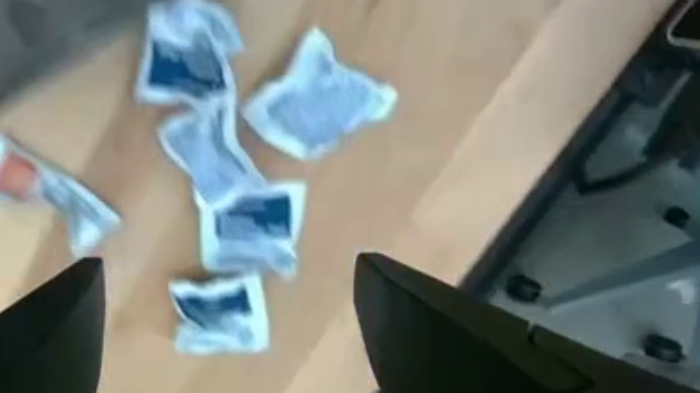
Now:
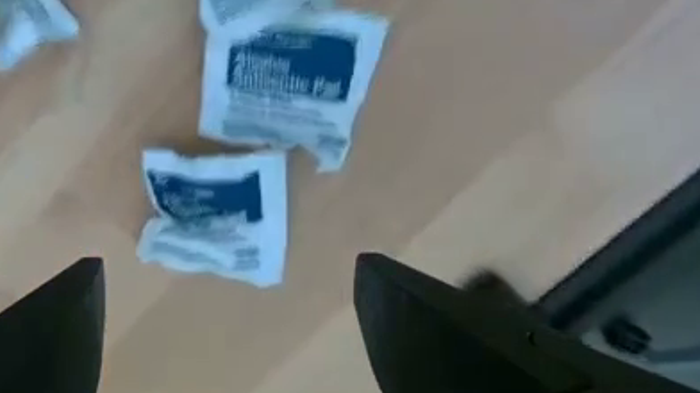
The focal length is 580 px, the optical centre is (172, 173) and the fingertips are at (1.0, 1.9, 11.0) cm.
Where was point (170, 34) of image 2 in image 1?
[176, 213]
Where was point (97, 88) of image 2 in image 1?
[134, 251]
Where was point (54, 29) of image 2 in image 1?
[105, 222]
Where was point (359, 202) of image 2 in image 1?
[308, 292]
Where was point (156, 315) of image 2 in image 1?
[192, 385]
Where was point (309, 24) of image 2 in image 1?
[261, 193]
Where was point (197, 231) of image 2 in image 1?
[212, 327]
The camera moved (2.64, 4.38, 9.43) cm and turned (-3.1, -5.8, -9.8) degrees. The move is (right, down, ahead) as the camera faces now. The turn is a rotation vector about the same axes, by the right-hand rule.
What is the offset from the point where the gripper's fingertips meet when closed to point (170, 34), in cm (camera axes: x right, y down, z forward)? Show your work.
In image 1: (176, 213)
Lens distortion: small
Without the rotation = (176, 213) rotated by (3.1, 5.8, 9.8) degrees = (230, 187)
Shift in y = 187 − 34 = 153 px
Pixels from centre = 187 − 173 = 14 px
Depth = (focal length × move down − pixels from centre × move ahead) ÷ shift = (580 × 4.38 − 14 × 9.43) ÷ 153 = (2540.4 − 132.02) ÷ 153 = 2408.38 ÷ 153 = 15.7 cm
Right of the camera = (x − centre x) × depth ÷ focal length = (170 − 172) × 15.7 ÷ 580 = -0.1 cm
Down from the camera = (y − centre y) × depth ÷ focal length = (34 − 173) × 15.7 ÷ 580 = -3.8 cm
From the fingertips = (right, down, depth) − fingertips = (-0.1, -3.8, 15.7) − (1.0, 1.9, 11.0) = (-1.1, -5.7, 4.7) cm
Between the fingers? no
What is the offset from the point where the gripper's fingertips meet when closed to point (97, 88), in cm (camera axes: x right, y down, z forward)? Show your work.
In image 1: (134, 251)
Lens distortion: small
Without the rotation = (134, 251) rotated by (3.1, 5.8, 9.8) degrees = (183, 217)
Shift in y = 217 − 88 = 129 px
Pixels from centre = 217 − 173 = 44 px
Depth = (focal length × move down − pixels from centre × move ahead) ÷ shift = (580 × 4.38 − 44 × 9.43) ÷ 129 = (2540.4 − 414.92) ÷ 129 = 2125.48 ÷ 129 = 16.5 cm
Right of the camera = (x − centre x) × depth ÷ focal length = (97 − 172) × 16.5 ÷ 580 = -2.1 cm
Down from the camera = (y − centre y) × depth ÷ focal length = (88 − 173) × 16.5 ÷ 580 = -2.4 cm
From the fingertips = (right, down, depth) − fingertips = (-2.1, -2.4, 16.5) − (1.0, 1.9, 11.0) = (-3.1, -4.3, 5.5) cm
Between the fingers? no
